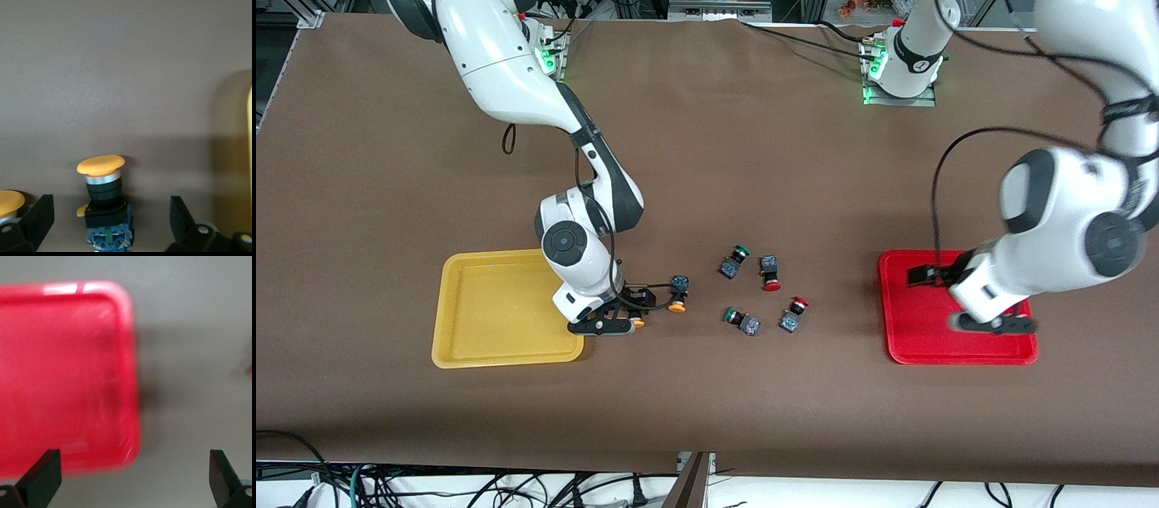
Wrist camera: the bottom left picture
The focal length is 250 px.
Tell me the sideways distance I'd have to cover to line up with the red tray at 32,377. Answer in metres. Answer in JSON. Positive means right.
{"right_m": -0.16}
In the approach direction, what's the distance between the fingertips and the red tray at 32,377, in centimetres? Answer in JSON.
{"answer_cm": 20}
